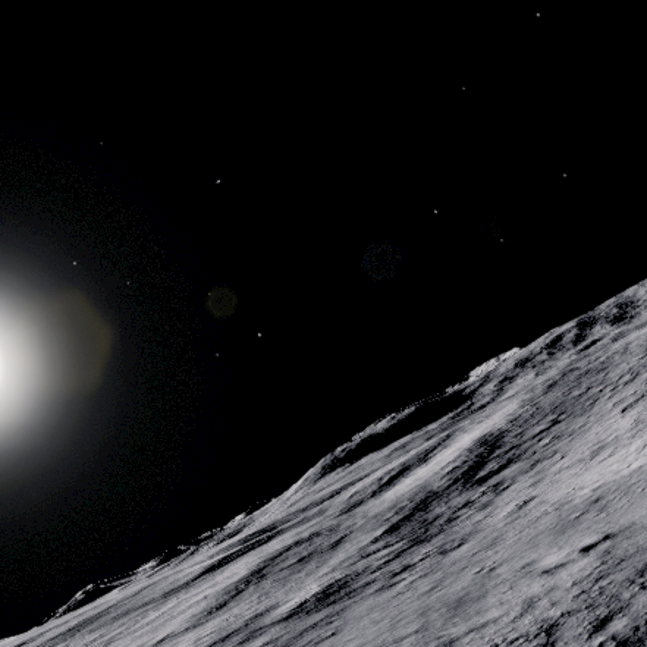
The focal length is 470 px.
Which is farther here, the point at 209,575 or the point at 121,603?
the point at 121,603

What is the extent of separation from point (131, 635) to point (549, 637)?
3586 centimetres

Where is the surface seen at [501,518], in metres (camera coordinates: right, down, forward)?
(7.23, 7.97, 20.84)

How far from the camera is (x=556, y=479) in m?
22.4

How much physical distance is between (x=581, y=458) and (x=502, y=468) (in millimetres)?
6764

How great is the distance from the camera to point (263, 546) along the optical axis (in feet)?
177

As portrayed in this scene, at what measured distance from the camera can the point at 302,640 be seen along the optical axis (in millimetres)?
16588

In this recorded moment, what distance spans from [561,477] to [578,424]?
934 centimetres

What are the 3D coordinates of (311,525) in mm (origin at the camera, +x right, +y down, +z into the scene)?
(-1511, 20706, 50589)

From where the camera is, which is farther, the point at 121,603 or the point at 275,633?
the point at 121,603

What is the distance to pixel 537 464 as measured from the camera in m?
26.8

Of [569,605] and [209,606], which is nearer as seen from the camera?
[569,605]

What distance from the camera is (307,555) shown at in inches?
1325

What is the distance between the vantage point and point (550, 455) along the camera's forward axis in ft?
89.0

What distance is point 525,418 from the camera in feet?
131

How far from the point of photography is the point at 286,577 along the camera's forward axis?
2971cm

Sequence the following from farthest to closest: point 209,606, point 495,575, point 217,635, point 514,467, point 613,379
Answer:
1. point 613,379
2. point 209,606
3. point 514,467
4. point 217,635
5. point 495,575

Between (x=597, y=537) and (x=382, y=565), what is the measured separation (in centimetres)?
1111

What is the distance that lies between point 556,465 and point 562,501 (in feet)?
21.3

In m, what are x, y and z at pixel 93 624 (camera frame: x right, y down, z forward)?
(-26.79, 34.35, 55.31)

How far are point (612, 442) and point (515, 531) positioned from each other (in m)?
8.97

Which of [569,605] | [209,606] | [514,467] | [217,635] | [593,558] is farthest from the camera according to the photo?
[209,606]

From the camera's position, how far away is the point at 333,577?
2439 cm
